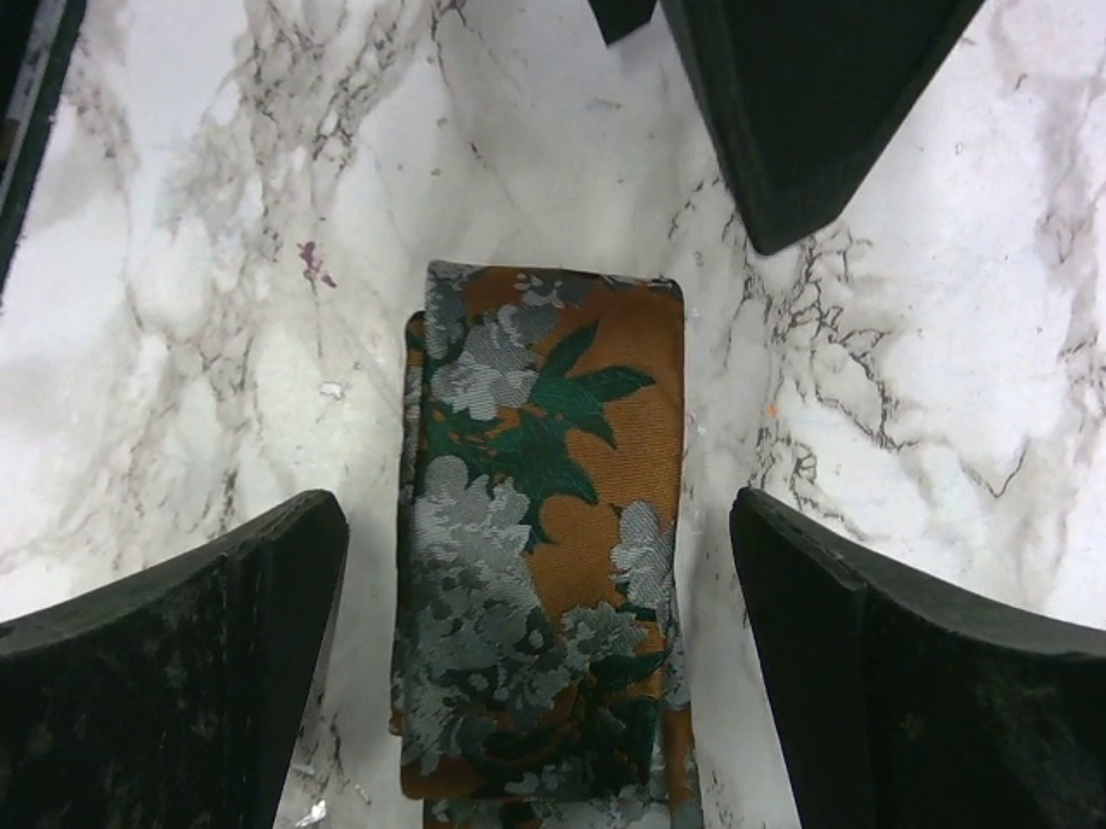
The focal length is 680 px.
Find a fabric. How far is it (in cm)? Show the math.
Location: (543, 707)
Edge pixels: (398, 545), (673, 545)
Size in the image = 673 - 398 = 275 px
Actual size ≈ 4.8 cm
Depth = focal length × actual size / size in the image = 680 × 4.8 / 275 = 11.9 cm
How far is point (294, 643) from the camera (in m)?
0.123
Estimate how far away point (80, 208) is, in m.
0.173
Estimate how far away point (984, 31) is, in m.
0.189
